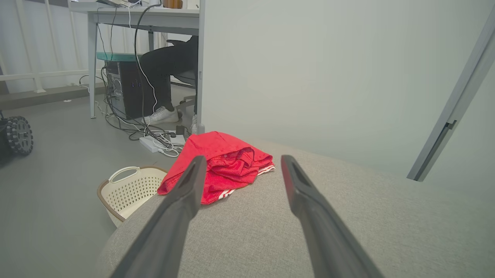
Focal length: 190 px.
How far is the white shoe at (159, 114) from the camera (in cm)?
162.7
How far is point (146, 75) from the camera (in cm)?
133.4
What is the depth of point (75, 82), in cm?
184.6
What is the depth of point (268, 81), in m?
0.809
